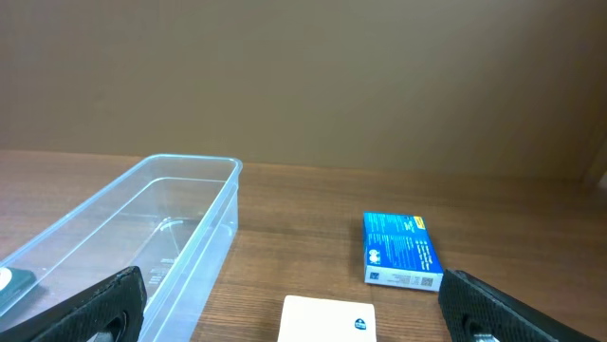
how far sideways is the blue box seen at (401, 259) from the tool tip
Answer in meters.

0.112 m to the right.

Please estimate how far the blue box lies ahead of the gripper tips along its pointing axis. Answer in meters.

0.201 m in the pointing direction.

